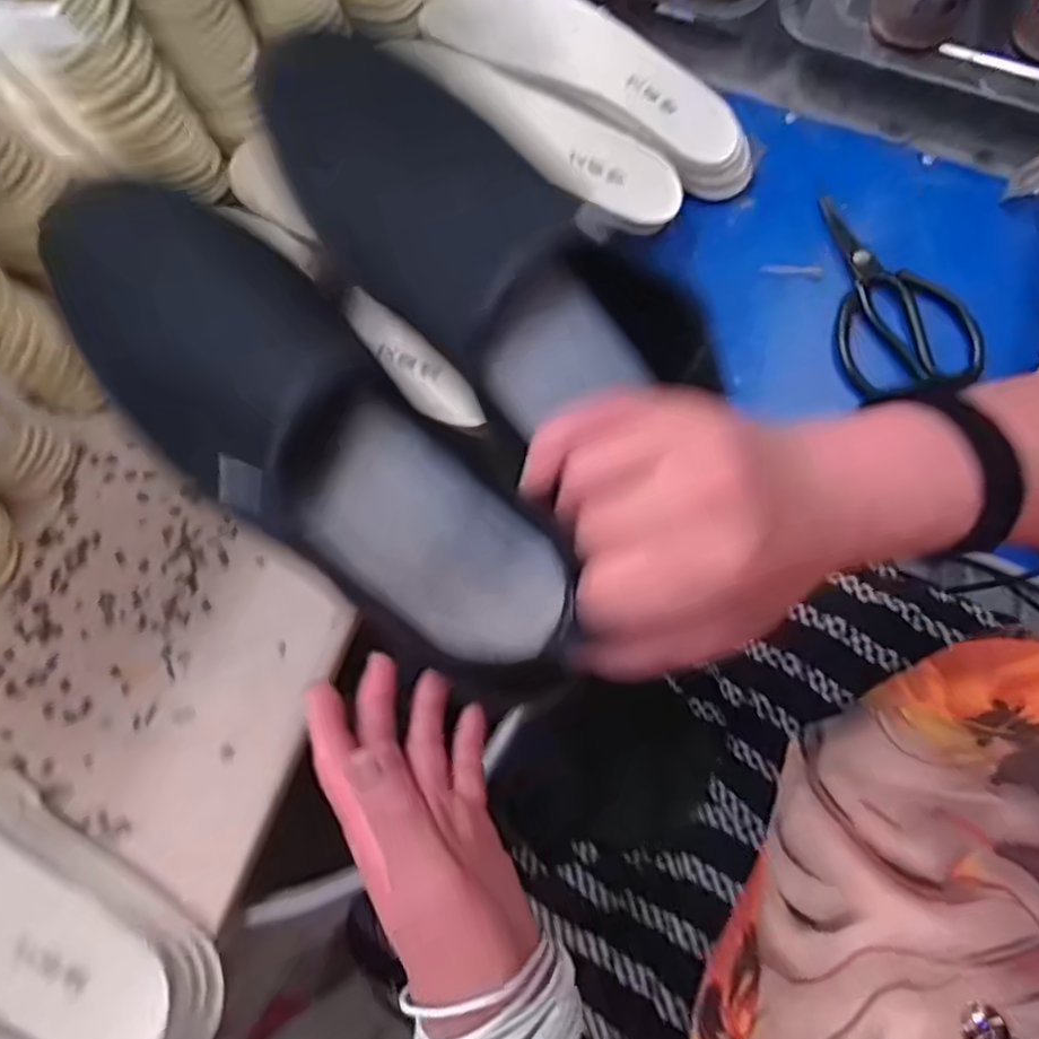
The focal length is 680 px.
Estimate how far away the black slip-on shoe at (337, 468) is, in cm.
24.2
